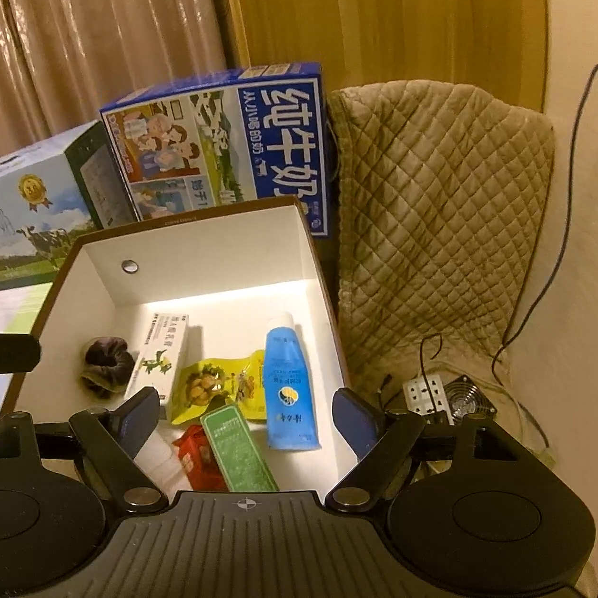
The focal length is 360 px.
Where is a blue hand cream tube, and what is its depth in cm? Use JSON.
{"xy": [290, 418], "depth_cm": 29.5}
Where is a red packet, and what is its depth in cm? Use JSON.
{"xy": [195, 454], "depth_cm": 26.0}
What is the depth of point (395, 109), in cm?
39.4
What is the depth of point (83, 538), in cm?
4.4
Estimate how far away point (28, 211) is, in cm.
42.3
